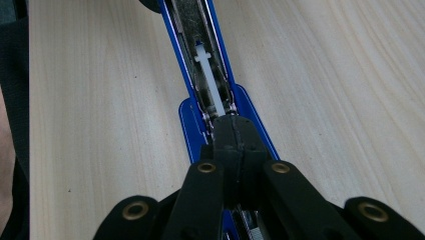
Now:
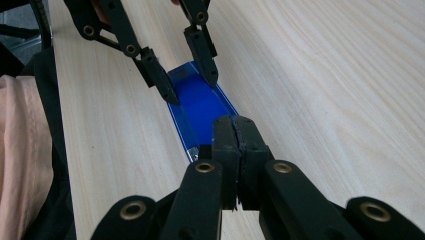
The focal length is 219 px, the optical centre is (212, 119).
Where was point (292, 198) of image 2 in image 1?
on the gripper
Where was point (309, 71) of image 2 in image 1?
[400, 124]
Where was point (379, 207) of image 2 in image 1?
on the gripper
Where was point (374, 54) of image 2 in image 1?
out of view
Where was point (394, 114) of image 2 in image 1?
out of view
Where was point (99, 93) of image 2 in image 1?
[87, 105]
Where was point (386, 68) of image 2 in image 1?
out of view
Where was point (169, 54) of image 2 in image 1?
hidden
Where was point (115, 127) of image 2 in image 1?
[105, 164]
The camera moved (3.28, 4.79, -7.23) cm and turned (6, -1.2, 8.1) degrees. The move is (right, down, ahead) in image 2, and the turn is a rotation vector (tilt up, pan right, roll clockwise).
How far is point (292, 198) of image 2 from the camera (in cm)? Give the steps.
Match in image 1: it moves with the camera, so can't triangulate
Estimated depth ≈ 5.7 cm
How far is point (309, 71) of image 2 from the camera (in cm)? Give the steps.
Match in image 1: (400, 124)
Lens distortion: small
Without the rotation = (400, 124) rotated by (-6, 1.2, -8.1) degrees = (409, 120)
Parallax in x = 409 − 309 = 100 px
Pixels from centre = 409 − 212 = 197 px
Depth = (focal length × move right − pixels from centre × move ahead) ÷ parallax = (219 × 3.28 − 197 × (-7.23)) ÷ 100 = (718.32 − (-1424.31)) ÷ 100 = 2142.63 ÷ 100 = 21.4 cm
